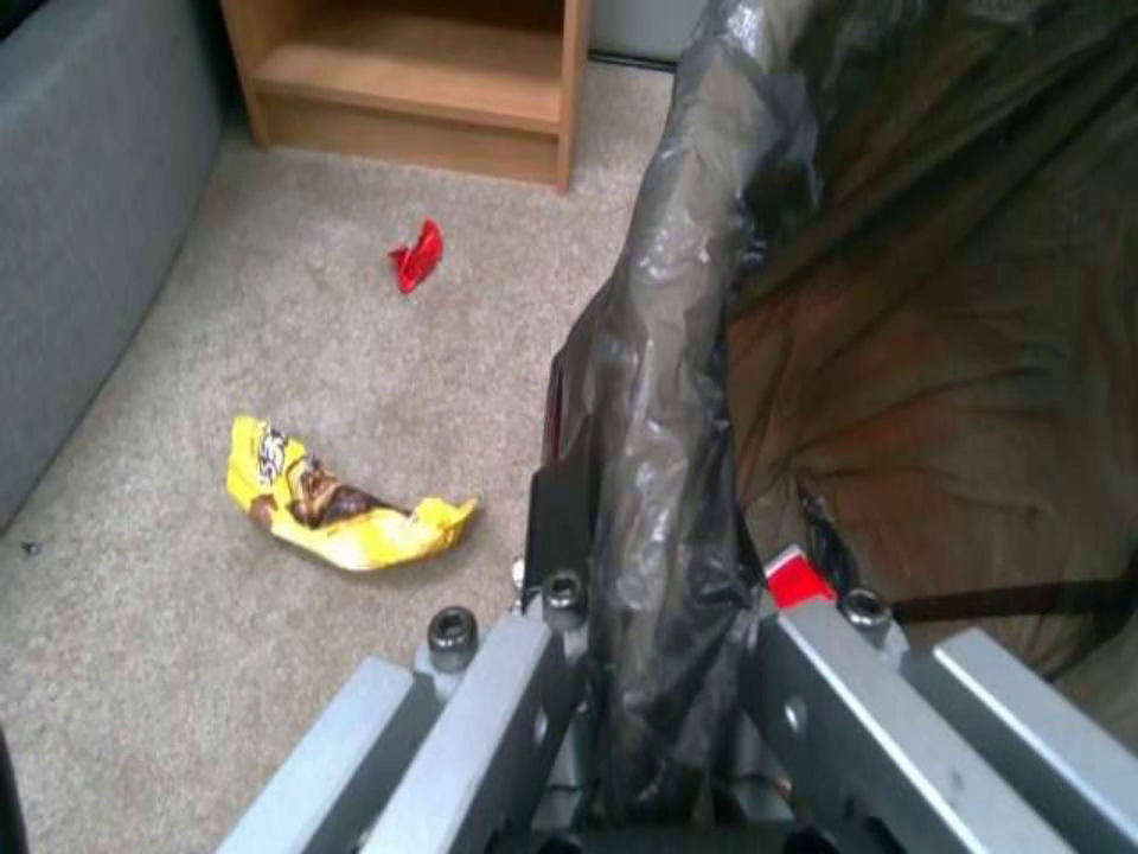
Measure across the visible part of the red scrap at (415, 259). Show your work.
Actual size ≈ 6.5 cm
Endpoints: (397, 276), (441, 235)
Size in pixels = √((441 - 397)² + (276 - 235)²) = 60 px
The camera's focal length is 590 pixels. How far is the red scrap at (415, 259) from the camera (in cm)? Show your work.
Distance from the camera = focal length × actual size / size in pixels = 590 × 6.5 / 60 = 63.9 cm
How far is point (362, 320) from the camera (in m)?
0.596
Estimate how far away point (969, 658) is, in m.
0.085
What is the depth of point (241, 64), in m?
0.667
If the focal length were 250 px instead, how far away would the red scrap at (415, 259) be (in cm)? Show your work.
Distance from the camera = focal length × actual size / size in pixels = 250 × 6.5 / 60 = 27.1 cm
